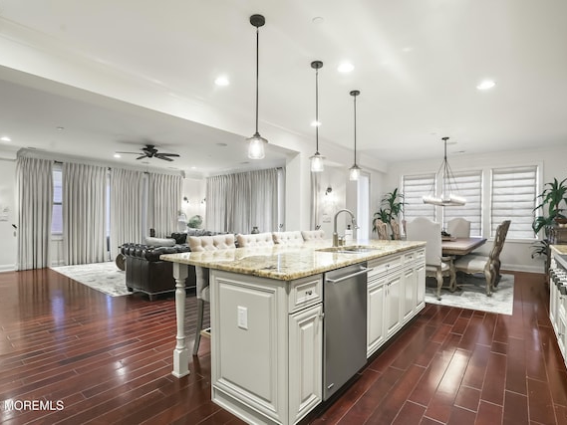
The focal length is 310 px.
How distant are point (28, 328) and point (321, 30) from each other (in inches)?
161

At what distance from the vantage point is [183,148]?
22.2ft

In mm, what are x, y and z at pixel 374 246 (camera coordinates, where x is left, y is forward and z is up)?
(-970, 3296, -362)

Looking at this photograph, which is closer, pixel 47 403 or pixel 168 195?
pixel 47 403

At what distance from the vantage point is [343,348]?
2059 mm

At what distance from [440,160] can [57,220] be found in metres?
9.42

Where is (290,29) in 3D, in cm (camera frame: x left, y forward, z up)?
(-5, 238, 142)

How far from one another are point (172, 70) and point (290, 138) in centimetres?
243

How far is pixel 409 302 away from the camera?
3254 mm

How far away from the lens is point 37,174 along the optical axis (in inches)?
270

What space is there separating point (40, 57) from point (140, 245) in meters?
2.93

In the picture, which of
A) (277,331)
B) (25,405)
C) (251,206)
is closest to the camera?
(277,331)

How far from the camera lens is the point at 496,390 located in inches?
84.1

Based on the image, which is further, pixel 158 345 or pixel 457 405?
pixel 158 345

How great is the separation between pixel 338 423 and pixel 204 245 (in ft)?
7.45

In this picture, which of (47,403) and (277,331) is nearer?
(277,331)

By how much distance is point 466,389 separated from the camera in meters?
2.15

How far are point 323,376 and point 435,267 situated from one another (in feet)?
10.0

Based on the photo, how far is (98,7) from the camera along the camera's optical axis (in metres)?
2.14

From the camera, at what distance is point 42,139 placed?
5.82 meters

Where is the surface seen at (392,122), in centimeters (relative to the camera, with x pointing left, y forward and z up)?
(-170, 482, 140)

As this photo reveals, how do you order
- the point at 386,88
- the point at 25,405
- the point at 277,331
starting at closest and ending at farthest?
the point at 277,331 < the point at 25,405 < the point at 386,88

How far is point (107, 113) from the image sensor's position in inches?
171
